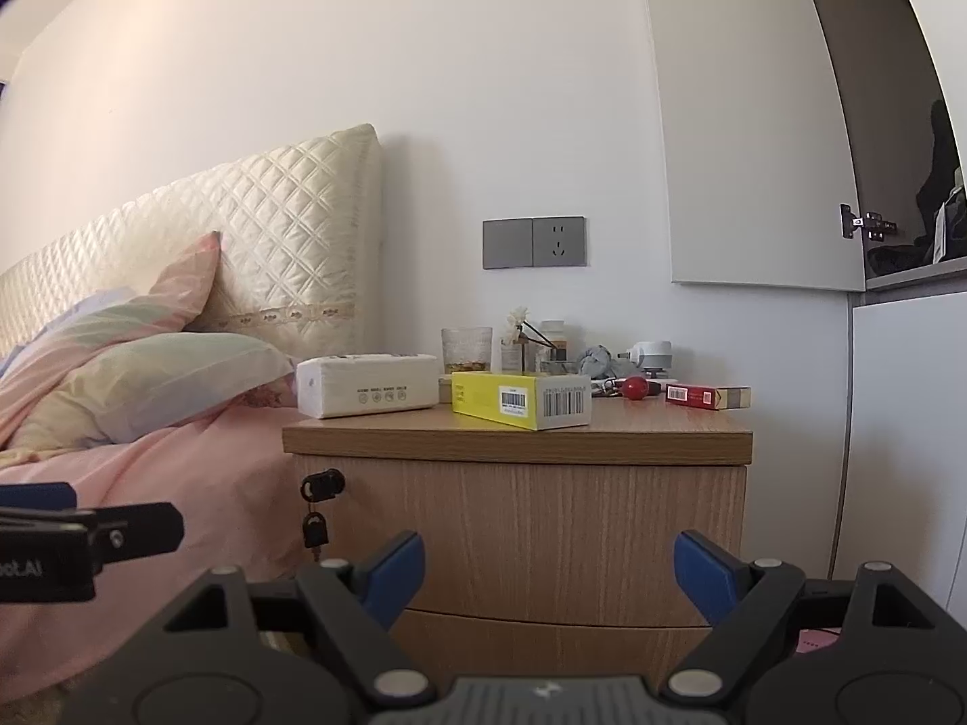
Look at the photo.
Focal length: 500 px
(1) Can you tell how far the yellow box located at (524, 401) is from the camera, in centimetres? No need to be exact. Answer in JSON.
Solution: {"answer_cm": 38}
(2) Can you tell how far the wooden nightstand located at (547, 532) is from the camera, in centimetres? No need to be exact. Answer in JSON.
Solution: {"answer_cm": 39}
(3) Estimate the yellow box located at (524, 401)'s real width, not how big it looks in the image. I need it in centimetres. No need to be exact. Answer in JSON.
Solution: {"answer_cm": 4}
